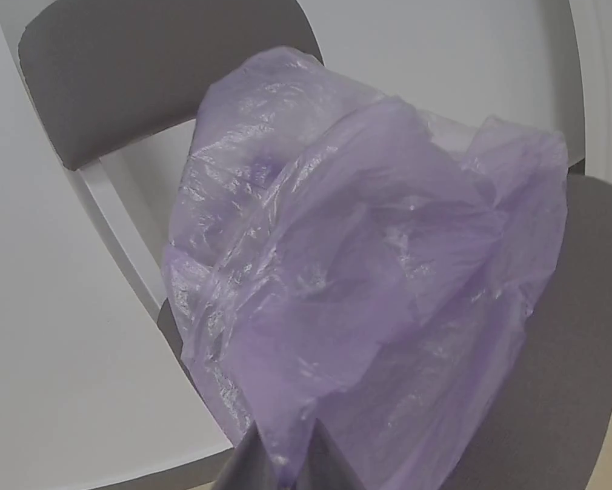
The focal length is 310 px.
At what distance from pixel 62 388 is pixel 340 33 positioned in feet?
2.714

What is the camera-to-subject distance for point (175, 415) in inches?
17.24

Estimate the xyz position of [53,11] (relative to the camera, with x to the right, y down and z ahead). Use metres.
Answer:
(-0.260, -0.252, 0.221)

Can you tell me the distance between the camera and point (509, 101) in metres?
0.791

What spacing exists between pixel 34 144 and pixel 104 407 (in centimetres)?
39.4

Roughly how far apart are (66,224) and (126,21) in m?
0.242

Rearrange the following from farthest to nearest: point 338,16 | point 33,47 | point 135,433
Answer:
point 338,16 → point 135,433 → point 33,47

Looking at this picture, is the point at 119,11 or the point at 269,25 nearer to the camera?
the point at 119,11

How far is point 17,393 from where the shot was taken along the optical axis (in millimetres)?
342

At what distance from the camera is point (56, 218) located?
29.8cm

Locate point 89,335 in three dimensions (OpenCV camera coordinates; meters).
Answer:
(-0.290, 0.122, 0.355)

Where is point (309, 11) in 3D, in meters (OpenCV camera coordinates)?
(0.015, -0.474, 0.551)

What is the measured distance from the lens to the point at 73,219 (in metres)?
0.306

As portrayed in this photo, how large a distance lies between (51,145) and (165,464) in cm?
55.6

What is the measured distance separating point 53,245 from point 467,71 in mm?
949

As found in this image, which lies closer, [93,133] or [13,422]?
[93,133]

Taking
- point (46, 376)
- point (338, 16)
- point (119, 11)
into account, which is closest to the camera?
point (119, 11)

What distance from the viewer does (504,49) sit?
72.8 cm

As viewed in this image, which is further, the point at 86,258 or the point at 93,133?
the point at 86,258

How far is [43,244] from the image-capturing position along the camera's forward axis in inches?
11.87

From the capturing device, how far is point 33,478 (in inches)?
15.64

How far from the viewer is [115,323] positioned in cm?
36.2

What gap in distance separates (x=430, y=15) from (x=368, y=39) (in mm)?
196
